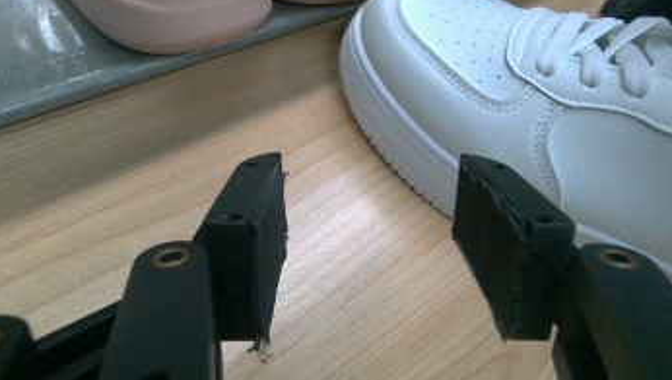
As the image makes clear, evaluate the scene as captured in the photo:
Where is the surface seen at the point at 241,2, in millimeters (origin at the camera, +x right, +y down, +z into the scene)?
(-45, -89, 200)

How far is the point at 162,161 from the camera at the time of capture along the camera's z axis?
0.184 m

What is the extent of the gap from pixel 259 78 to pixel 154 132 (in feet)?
0.202

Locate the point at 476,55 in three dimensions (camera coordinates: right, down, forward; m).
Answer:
(0.059, -0.057, 0.176)

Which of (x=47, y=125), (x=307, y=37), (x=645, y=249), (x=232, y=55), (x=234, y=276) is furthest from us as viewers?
(x=307, y=37)

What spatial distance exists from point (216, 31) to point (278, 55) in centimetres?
4.6

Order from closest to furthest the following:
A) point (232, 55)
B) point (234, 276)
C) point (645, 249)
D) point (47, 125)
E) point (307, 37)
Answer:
point (234, 276), point (645, 249), point (47, 125), point (232, 55), point (307, 37)

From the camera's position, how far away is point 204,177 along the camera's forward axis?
0.604 feet

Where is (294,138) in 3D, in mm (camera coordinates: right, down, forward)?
(-20, -25, 206)

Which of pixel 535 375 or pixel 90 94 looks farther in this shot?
pixel 90 94

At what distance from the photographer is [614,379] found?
5.6 cm

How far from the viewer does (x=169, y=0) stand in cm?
18.5

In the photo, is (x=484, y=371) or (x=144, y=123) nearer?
(x=484, y=371)

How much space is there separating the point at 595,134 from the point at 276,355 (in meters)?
0.146

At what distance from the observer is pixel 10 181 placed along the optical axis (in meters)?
0.165

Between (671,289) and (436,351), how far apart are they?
11.3cm

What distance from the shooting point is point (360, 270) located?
6.93 inches

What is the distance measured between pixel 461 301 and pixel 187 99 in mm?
157

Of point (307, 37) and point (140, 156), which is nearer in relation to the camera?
point (140, 156)

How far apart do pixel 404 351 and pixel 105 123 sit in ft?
0.529

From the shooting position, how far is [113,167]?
0.178 meters

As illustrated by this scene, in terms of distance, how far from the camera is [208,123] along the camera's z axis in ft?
0.656

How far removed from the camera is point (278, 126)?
20.7cm
